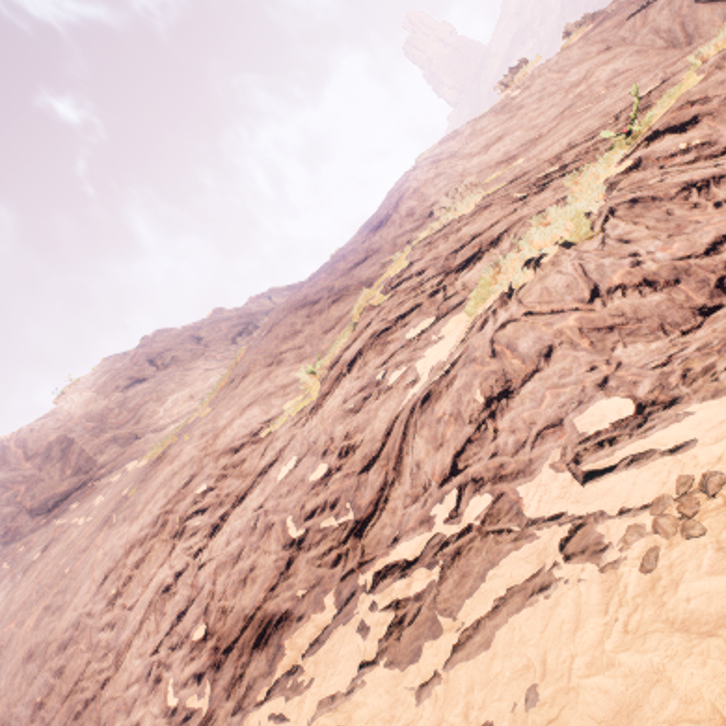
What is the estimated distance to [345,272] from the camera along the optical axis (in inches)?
612

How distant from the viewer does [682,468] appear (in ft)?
11.8

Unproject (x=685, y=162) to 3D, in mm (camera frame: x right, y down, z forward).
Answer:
(3516, -2169, 6383)

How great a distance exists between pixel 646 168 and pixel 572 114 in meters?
7.76

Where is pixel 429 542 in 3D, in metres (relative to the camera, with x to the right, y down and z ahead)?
(0.60, 1.60, 5.28)

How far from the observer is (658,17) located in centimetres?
1516

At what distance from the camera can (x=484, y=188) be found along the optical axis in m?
12.4

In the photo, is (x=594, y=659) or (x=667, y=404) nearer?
(x=594, y=659)

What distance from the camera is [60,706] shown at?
11.9 metres

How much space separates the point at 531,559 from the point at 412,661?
1.16m

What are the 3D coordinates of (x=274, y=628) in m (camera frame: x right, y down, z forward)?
(-1.01, 3.07, 6.90)

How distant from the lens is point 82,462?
29.7m

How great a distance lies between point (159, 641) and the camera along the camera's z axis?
9.83m

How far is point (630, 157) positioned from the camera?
22.9 feet

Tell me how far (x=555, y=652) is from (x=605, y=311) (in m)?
3.13

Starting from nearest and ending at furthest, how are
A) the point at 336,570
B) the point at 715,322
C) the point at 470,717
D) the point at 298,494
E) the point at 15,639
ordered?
1. the point at 470,717
2. the point at 715,322
3. the point at 336,570
4. the point at 298,494
5. the point at 15,639

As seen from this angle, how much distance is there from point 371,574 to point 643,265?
3.87m

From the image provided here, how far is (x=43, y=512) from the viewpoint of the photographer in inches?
1094

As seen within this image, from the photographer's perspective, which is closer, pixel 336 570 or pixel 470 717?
pixel 470 717

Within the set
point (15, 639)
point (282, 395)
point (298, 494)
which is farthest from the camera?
point (15, 639)

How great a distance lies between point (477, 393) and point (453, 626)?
2.24m

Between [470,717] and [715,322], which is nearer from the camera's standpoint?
[470,717]

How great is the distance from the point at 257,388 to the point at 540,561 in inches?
429
